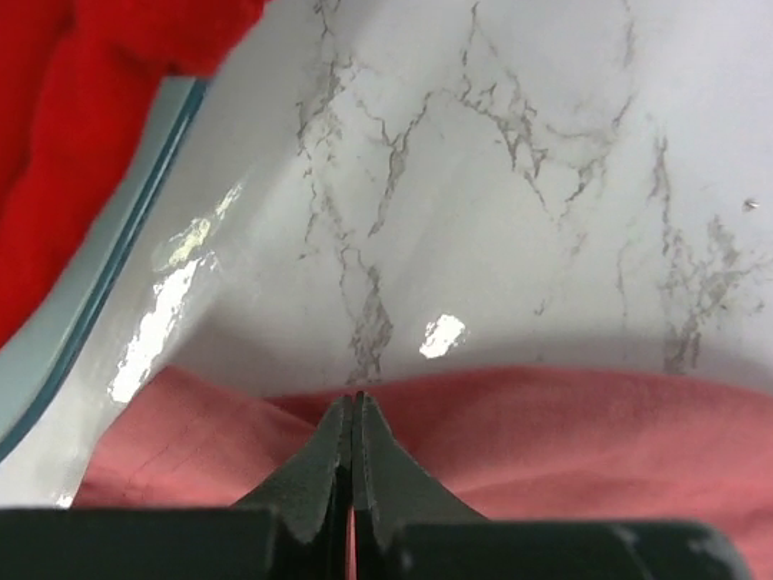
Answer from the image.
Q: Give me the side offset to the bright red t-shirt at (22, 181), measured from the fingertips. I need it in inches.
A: Around 1.5 in to the left.
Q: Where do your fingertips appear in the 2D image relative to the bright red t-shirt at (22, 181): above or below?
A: In the 2D image, the fingertips are below the bright red t-shirt at (22, 181).
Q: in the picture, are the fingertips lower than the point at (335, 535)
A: No.
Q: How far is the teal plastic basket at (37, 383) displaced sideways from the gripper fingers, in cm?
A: Roughly 4.5 cm to the left.
